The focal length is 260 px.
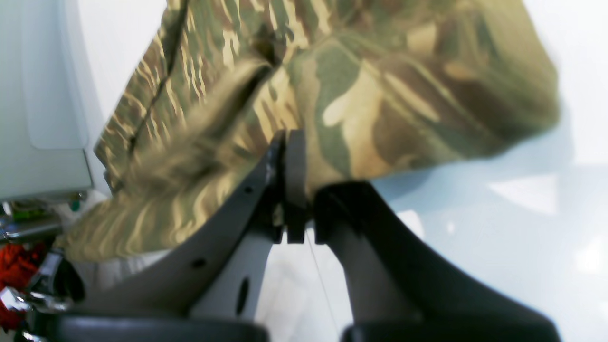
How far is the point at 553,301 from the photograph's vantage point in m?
0.161

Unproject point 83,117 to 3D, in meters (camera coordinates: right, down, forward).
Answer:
(-0.521, -0.127, 0.607)

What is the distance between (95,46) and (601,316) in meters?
0.766

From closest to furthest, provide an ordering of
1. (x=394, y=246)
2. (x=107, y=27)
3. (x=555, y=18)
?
(x=394, y=246) → (x=555, y=18) → (x=107, y=27)

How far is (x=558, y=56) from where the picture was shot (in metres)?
0.144

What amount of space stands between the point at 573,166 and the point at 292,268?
0.802ft

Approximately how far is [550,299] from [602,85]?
130 millimetres

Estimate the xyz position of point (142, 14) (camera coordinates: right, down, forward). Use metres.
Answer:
(-0.246, -0.237, 0.392)

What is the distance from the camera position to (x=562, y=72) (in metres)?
0.144

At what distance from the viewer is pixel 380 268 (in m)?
0.058

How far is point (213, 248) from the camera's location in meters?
0.061

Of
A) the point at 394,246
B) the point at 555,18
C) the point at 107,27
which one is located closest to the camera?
the point at 394,246

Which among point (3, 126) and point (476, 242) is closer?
point (476, 242)

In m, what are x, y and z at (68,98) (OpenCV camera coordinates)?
(-0.565, -0.174, 0.614)

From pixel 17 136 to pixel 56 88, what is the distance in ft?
0.443

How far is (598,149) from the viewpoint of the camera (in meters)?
0.140

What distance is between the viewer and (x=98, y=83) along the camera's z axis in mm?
525

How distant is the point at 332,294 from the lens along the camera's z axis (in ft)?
0.854

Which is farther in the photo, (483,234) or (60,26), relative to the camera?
(60,26)

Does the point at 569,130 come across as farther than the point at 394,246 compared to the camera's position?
Yes

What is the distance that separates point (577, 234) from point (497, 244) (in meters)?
0.041

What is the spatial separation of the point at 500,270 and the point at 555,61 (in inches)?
5.25

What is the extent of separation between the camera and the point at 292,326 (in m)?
0.300
